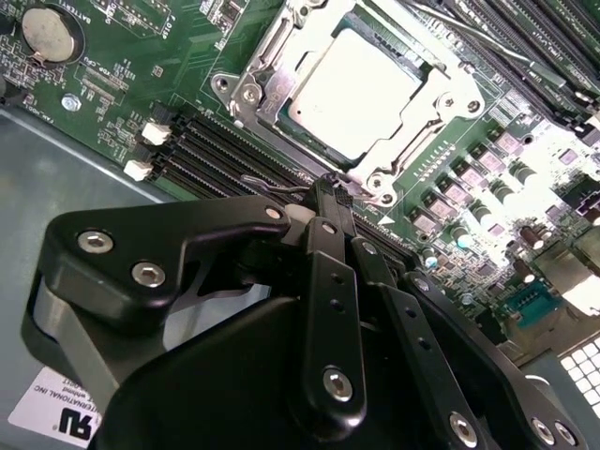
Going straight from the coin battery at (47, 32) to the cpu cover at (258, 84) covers 0.085 m.
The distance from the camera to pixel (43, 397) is 0.097 m.
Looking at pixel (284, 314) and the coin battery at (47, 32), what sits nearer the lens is pixel (284, 314).
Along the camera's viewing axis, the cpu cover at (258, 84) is 0.153 m out.
